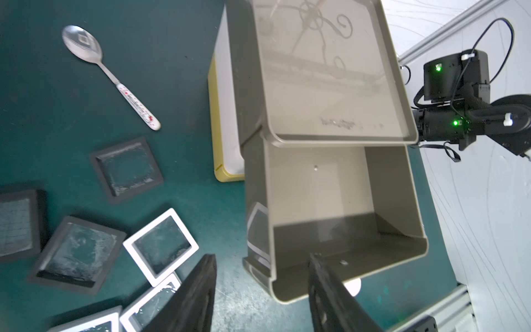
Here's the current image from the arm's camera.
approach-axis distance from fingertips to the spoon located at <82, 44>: 245mm
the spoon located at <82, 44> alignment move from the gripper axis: 259mm to the left and 108mm up
